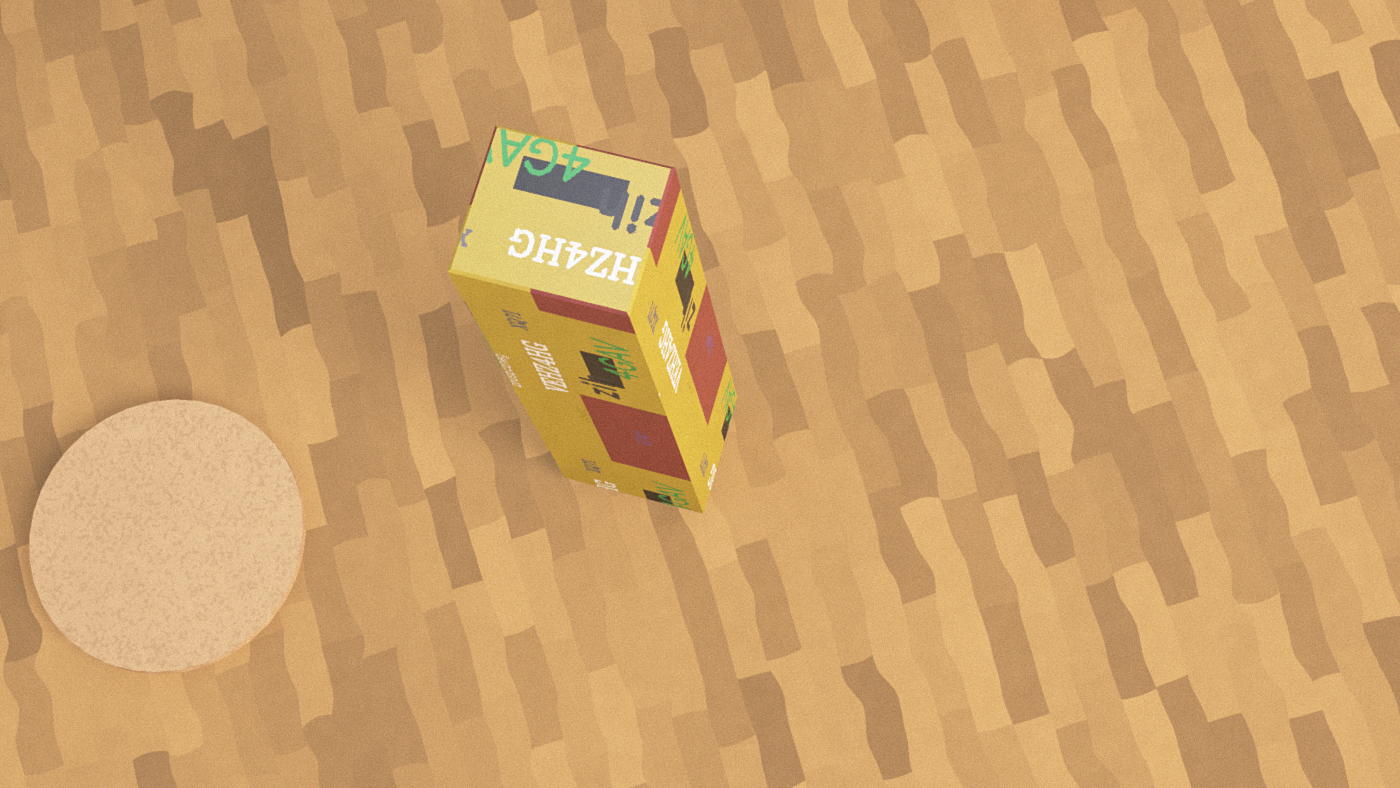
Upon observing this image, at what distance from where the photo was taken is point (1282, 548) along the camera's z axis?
0.743m

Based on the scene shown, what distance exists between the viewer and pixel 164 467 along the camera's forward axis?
0.778 m

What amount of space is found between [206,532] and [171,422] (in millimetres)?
38

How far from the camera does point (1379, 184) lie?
0.772 meters

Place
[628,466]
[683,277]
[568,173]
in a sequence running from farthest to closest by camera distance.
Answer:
1. [628,466]
2. [683,277]
3. [568,173]

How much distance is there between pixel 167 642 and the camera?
762 mm

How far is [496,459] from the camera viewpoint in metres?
0.773

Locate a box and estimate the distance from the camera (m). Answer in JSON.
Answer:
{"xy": [599, 314], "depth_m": 0.583}

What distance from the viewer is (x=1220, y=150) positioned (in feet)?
2.560

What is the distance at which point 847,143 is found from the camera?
0.793 m

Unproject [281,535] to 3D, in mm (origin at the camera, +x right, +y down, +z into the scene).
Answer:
(-130, 44, 768)

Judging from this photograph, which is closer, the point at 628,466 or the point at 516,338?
the point at 516,338

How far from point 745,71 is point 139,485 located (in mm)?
234

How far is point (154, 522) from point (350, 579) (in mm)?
65

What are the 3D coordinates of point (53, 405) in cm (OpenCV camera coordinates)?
(-20.7, 0.4, 79.2)

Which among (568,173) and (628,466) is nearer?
(568,173)

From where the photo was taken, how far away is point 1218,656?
73.5 centimetres

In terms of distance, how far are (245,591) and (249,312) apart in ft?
0.303
